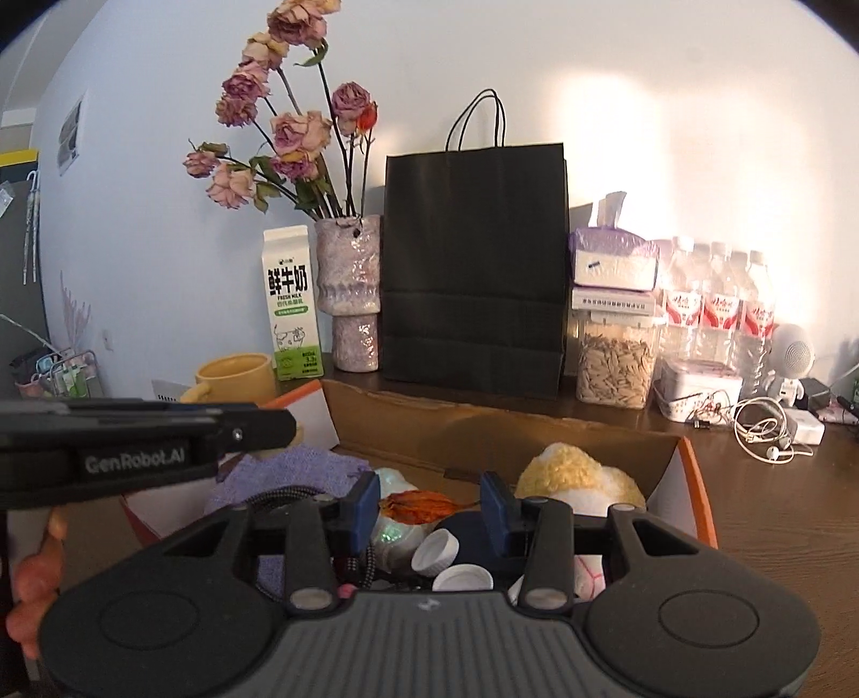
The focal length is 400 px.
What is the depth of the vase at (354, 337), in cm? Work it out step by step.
Real span ~ 8.8 cm
Edges: (354, 315), (355, 372)
Span in the image = sqrt((355 - 354)**2 + (372 - 315)**2) = 57 px
Depth = focal length * real span / span in the image = 400 * 8.8 / 57 = 61.8 cm
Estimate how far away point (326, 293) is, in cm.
56.9
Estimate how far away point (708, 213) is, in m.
0.428
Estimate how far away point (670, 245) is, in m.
0.452
